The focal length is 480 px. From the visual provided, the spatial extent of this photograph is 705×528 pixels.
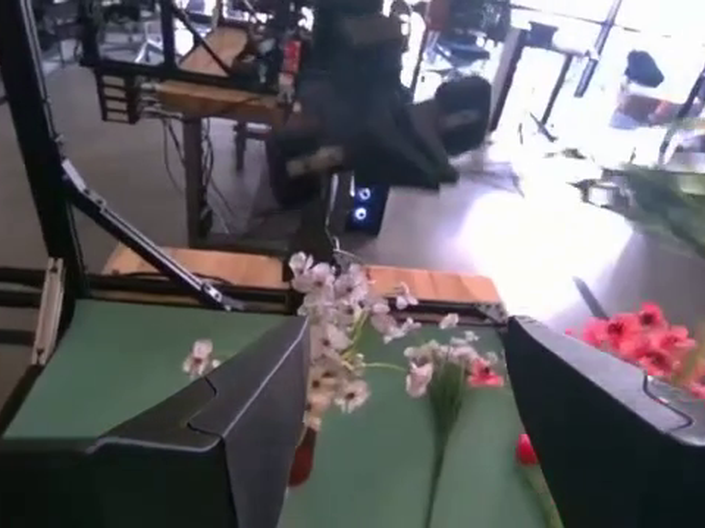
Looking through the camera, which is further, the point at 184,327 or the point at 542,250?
the point at 542,250

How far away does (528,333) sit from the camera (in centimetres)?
9.2

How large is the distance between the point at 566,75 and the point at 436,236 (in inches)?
98.92

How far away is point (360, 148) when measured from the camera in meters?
0.342

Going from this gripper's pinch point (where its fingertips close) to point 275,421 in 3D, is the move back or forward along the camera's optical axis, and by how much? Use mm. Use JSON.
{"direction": "back", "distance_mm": 29}

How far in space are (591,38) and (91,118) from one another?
3.970 meters

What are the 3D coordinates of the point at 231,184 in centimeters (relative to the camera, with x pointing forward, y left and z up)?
(248.1, 62.0, 41.2)

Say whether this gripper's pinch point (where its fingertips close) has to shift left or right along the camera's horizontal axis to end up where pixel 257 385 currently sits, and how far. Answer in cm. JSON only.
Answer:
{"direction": "left", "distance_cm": 3.0}

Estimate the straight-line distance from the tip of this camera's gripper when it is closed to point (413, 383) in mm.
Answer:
344

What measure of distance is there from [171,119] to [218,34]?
401 millimetres

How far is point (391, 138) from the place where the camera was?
1.106ft

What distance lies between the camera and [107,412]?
644mm

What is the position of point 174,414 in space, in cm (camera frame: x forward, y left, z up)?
(6.4, 2.4, -2.0)

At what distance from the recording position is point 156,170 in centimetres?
274.1

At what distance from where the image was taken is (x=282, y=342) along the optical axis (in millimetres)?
90

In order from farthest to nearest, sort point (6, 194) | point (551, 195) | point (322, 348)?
point (551, 195), point (6, 194), point (322, 348)

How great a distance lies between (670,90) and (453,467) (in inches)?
171.60

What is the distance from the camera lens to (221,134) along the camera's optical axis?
2909mm

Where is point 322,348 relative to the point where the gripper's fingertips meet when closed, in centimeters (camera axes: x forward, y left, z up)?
(30.5, 4.1, -5.5)

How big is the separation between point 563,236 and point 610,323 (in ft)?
9.445

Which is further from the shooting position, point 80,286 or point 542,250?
point 542,250

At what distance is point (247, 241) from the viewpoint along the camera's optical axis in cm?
204.6

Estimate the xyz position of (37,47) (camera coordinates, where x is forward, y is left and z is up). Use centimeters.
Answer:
(56.0, 36.3, 25.0)

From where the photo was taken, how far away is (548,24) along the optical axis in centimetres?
386.7

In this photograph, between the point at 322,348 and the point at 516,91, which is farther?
the point at 516,91

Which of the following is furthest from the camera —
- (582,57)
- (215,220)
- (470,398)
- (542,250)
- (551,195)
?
(582,57)

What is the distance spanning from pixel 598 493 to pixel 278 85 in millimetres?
1750
